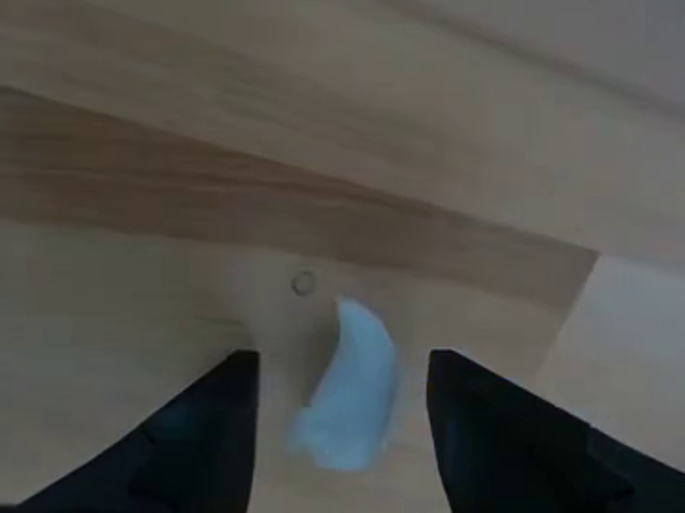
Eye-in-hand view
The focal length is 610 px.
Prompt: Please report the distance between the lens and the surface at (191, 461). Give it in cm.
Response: 6.5 centimeters.

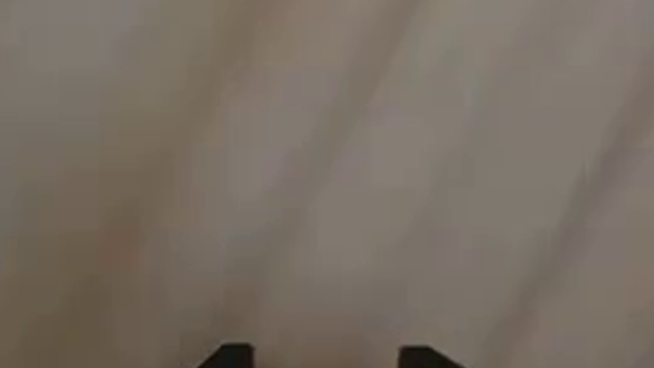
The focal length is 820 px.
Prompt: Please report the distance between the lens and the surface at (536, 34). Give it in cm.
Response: 12.6 centimeters.

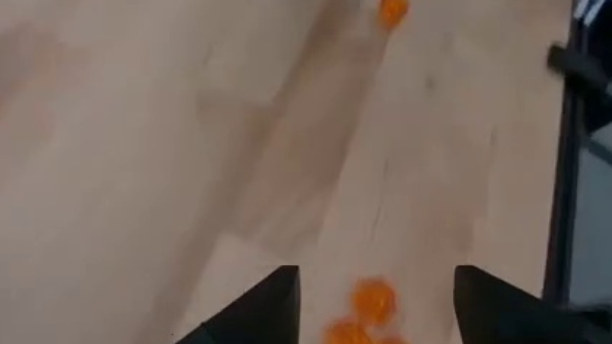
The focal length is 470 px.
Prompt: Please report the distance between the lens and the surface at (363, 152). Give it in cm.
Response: 28.9 centimeters.

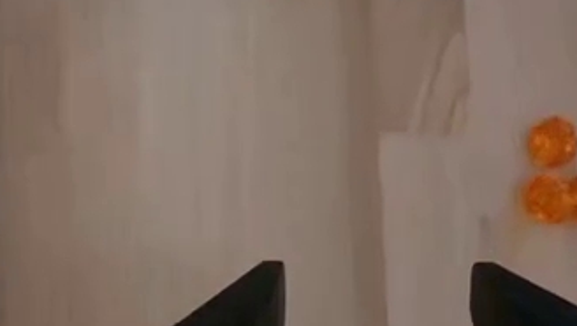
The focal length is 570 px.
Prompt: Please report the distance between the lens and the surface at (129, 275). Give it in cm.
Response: 19.9 centimeters.

